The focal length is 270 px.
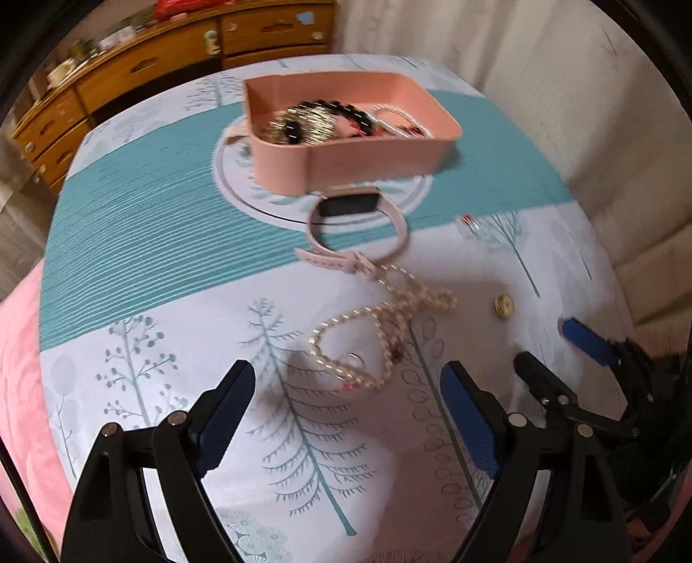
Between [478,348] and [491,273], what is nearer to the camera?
[478,348]

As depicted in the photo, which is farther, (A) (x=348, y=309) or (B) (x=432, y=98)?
(B) (x=432, y=98)

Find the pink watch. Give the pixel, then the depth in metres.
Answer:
(359,229), 0.184 metres

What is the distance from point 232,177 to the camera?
0.621 ft

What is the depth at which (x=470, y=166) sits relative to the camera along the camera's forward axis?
23.0 cm

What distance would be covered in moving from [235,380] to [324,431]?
0.223 ft

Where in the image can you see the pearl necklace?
(380, 333)

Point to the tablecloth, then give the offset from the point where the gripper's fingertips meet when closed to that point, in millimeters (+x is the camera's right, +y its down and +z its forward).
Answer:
[173, 329], offset (-110, -12, 14)

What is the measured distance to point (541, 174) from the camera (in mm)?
256

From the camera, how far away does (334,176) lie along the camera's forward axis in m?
0.182

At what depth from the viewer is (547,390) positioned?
116 mm

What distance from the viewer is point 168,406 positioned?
0.421 ft

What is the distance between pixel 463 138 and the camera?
0.817 feet

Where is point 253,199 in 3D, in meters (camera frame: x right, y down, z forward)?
(-0.069, -0.071, 0.184)

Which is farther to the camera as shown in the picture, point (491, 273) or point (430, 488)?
point (491, 273)

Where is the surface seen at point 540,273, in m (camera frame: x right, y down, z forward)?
(0.179, -0.019, 0.196)

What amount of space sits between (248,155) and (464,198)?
7.65 inches

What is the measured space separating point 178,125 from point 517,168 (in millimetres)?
401

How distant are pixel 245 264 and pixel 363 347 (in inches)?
3.63

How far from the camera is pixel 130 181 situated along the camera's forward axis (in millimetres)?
180
